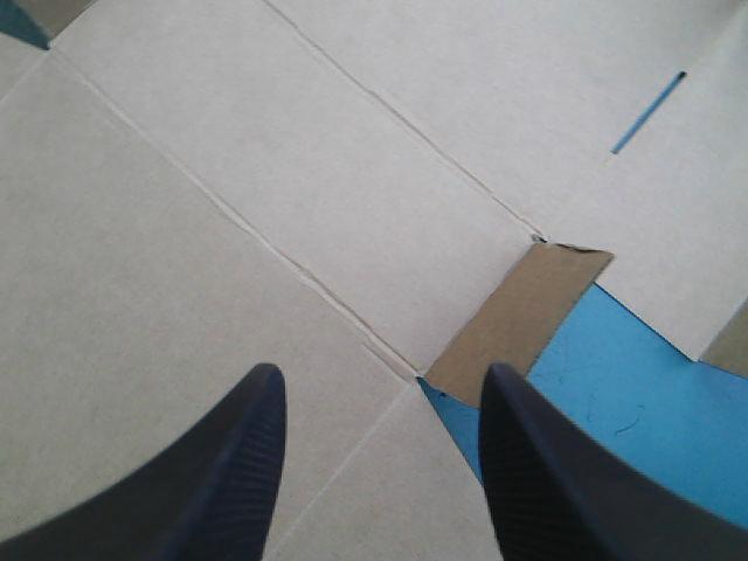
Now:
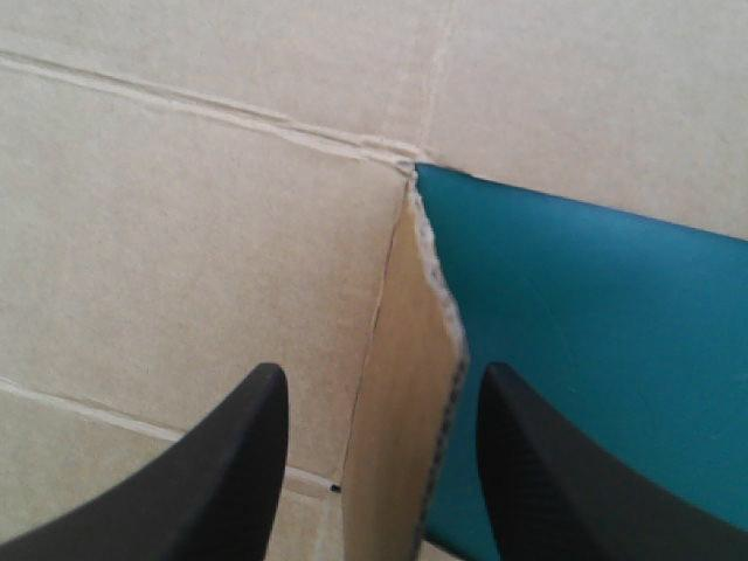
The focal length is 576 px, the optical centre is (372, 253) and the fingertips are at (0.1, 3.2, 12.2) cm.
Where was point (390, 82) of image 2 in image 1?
[546, 201]
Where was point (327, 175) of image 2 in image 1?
[498, 223]
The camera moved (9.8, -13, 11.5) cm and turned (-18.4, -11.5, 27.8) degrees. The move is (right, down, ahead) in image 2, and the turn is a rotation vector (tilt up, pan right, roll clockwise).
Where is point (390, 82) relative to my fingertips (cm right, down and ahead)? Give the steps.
Match in image 1: (546, 201)
Lens distortion: small
With the camera's turn undone = (546, 201) rotated by (18.4, 11.5, -27.8) degrees = (602, -131)
Disparity in y = -131 - 82 = -213 px
Pixels from centre = -131 - 253 = -384 px
Depth = (focal length · move down - pixels from centre · move ahead) / disparity = (576 · (-13) - (-384) · 11.5) / (-213) = (-7488 - (-4416)) / (-213) = -3072 / (-213) = 14.4 cm
Right of the camera = (x - centre x) · depth / focal length = (390 - 372) · 14.4 / 576 = 0.4 cm
Down from the camera = (y - centre y) · depth / focal length = (82 - 253) · 14.4 / 576 = -4.3 cm
Offset = (right, down, depth) - fingertips = (0.4, -4.3, 14.4) - (0.1, 3.2, 12.2) = (0.3, -7.5, 2.2) cm
Between the fingers? no
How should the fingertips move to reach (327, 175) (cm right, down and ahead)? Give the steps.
Match in image 1: (498, 223)
Lens distortion: small
With the camera's turn undone = (498, 223) rotated by (18.4, 11.5, -27.8) degrees = (558, -72)
Disparity in y = -72 - 175 = -247 px
Pixels from centre = -72 - 253 = -325 px
Depth = (focal length · move down - pixels from centre · move ahead) / disparity = (576 · (-13) - (-325) · 11.5) / (-247) = (-7488 - (-3737.5)) / (-247) = -3750.5 / (-247) = 15.2 cm
Right of the camera = (x - centre x) · depth / focal length = (327 - 372) · 15.2 / 576 = -1.2 cm
Down from the camera = (y - centre y) · depth / focal length = (175 - 253) · 15.2 / 576 = -2.1 cm
Offset = (right, down, depth) - fingertips = (-1.2, -2.1, 15.2) - (0.1, 3.2, 12.2) = (-1.3, -5.3, 3.0) cm
Between the fingers? no
